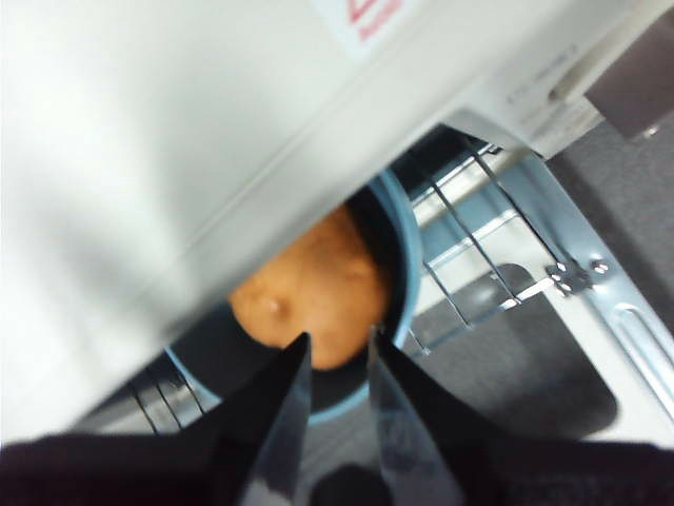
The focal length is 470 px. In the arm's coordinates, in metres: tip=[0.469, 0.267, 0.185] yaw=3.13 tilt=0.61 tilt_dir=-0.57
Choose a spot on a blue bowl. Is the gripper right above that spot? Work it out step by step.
Blue bowl: at (409, 253)
Spot straight below the gripper: (393, 322)
Offset right in the picture: about 0.006 m
Offset up in the picture: about 0.024 m
Picture right, in the arm's axes = (cos(yaw), sin(yaw)) = (cos(3.13), sin(3.13)) = (-1.000, 0.012)
Picture up, in the arm's axes = (-sin(yaw), cos(yaw)) = (-0.012, -1.000)
Move = offset right * picture right + offset up * picture up = 0.006 * (-1.000, 0.012) + 0.024 * (-0.012, -1.000) = (-0.006, -0.024) m
New position = tip + move = (0.469, 0.267) + (-0.006, -0.024) = (0.463, 0.243) m
Distance to move = sqrt((-0.006)^2 + (-0.024)^2) = 0.025 m
Lined up (within 0.02 m)? 0.025 >= 0.02, so no
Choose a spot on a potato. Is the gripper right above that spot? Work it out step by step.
Potato: at (316, 289)
Spot straight below the gripper: (393, 322)
Offset right in the picture: about -0.026 m
Offset up in the picture: about 0.011 m
Picture right, in the arm's axes = (cos(yaw), sin(yaw)) = (cos(3.13), sin(3.13)) = (-1.000, 0.012)
Picture up, in the arm's axes = (-sin(yaw), cos(yaw)) = (-0.012, -1.000)
Move = offset right * picture right + offset up * picture up = -0.026 * (-1.000, 0.012) + 0.011 * (-0.012, -1.000) = (0.026, -0.011) m
New position = tip + move = (0.469, 0.267) + (0.026, -0.011) = (0.495, 0.256) m
Distance to move = sqrt(0.026^2 + (-0.011)^2) = 0.028 m
Lined up (within 0.02 m)? 0.028 >= 0.02, so no
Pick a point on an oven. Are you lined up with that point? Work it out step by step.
Oven: at (158, 137)
Spot straight below the gripper: (393, 322)
Offset right in the picture: about -0.014 m
Offset up in the picture: about 0.051 m
Picture right, in the arm's axes = (cos(yaw), sin(yaw)) = (cos(3.13), sin(3.13)) = (-1.000, 0.012)
Picture up, in the arm's axes = (-sin(yaw), cos(yaw)) = (-0.012, -1.000)
Move = offset right * picture right + offset up * picture up = -0.014 * (-1.000, 0.012) + 0.051 * (-0.012, -1.000) = (0.013, -0.051) m
New position = tip + move = (0.469, 0.267) + (0.013, -0.051) = (0.482, 0.216) m
Distance to move = sqrt(0.013^2 + (-0.051)^2) = 0.053 m
Lined up (within 0.02 m)? 0.053 >= 0.02, so no
